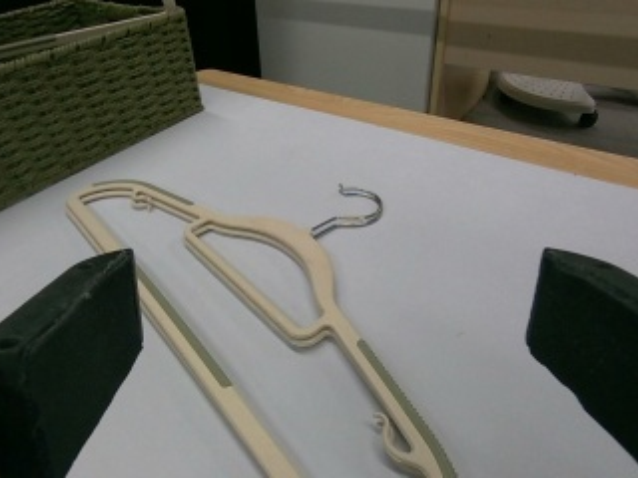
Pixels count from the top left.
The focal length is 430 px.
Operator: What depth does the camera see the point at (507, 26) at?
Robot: 1307 millimeters
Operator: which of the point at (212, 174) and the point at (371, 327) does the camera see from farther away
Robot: the point at (212, 174)
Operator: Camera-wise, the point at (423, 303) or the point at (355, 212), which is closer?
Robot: the point at (423, 303)
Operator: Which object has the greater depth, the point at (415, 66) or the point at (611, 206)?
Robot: the point at (415, 66)
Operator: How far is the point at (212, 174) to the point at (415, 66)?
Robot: 1260 millimeters
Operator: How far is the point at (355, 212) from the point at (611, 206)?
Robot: 201 millimeters
